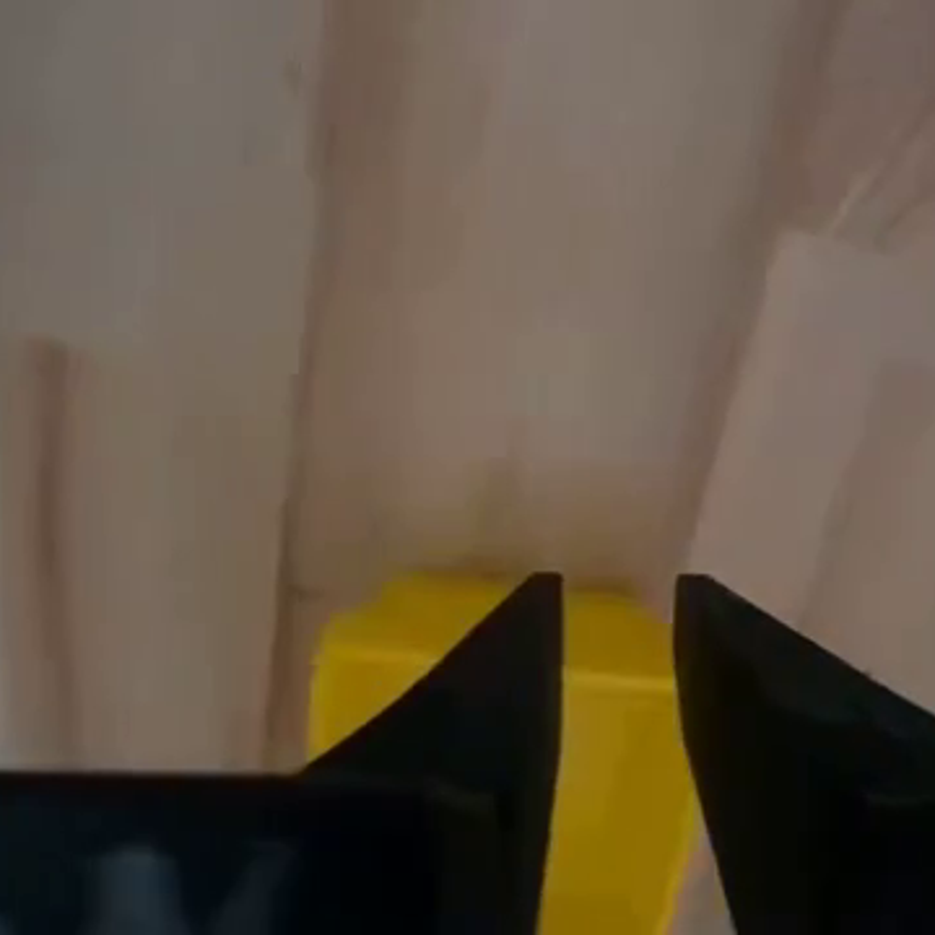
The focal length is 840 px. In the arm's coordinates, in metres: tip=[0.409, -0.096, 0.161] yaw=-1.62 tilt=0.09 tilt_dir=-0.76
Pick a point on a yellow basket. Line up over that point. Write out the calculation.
Yellow basket: pixel (627, 806)
Spot straight below the gripper: (553, 385)
Error right in the image ≈ 0.025 m
Error up in the image ≈ -0.153 m
Image right, in the arm's axes = (cos(yaw), sin(yaw)) = (cos(-1.62), sin(-1.62)) = (-0.049, -0.999)
Image up, in the arm's axes = (-sin(yaw), cos(yaw)) = (0.999, -0.049)
Move = error right × image right + error up × image up = 0.025 × (-0.049, -0.999) + (-0.153) × (0.999, -0.049) = (-0.154, -0.017) m
Target = tip + move = (0.409, -0.096) + (-0.154, -0.017) = (0.255, -0.113) m
Length of the move = √((-0.154)² + (-0.017)²) = 0.155 m
Lined up already (within 0.02 m)? 0.155 ≥ 0.02, so no
